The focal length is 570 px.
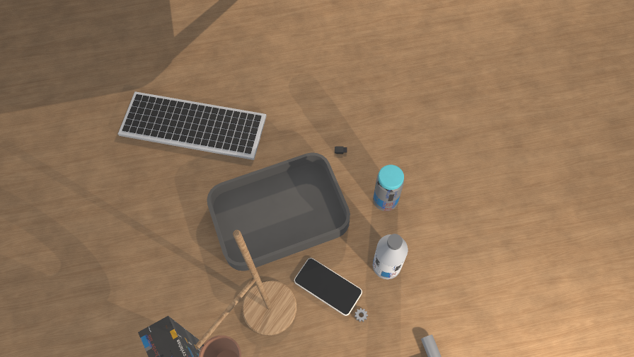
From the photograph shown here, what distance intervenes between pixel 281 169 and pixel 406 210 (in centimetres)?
31.7

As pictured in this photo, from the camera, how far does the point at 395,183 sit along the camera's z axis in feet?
4.084

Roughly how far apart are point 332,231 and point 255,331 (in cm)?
27.8

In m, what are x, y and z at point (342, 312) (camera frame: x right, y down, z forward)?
(0.056, 0.295, 1.263)

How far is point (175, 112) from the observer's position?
58.08 inches

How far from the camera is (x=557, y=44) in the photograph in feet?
5.129

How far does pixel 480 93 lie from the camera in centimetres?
150.3

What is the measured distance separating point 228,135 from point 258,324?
0.479 metres

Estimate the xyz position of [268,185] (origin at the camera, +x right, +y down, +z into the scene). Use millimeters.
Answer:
(-119, 16, 1400)

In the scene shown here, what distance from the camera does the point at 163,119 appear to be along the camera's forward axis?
4.812ft

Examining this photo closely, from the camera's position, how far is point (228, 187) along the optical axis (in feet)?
4.528

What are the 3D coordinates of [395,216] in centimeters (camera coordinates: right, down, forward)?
(18.7, 9.0, 136.3)

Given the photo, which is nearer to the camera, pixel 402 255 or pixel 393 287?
pixel 402 255

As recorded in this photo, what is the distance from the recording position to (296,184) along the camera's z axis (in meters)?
1.399

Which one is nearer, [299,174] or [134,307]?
[134,307]

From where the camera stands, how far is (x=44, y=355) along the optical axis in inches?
48.98

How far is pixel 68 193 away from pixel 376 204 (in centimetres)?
75.1

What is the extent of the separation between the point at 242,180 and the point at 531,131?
74.0cm

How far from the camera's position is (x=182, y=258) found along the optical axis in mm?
1329

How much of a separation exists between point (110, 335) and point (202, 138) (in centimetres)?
51.1
